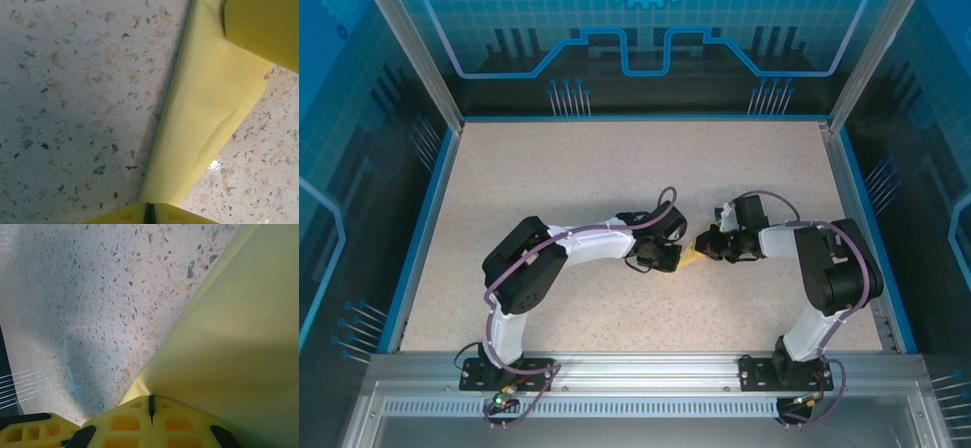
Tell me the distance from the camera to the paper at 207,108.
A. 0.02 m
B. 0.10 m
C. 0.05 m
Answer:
B
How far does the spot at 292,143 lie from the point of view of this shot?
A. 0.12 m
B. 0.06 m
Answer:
A
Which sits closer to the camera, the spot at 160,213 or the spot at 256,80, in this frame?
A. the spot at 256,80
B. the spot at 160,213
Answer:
B
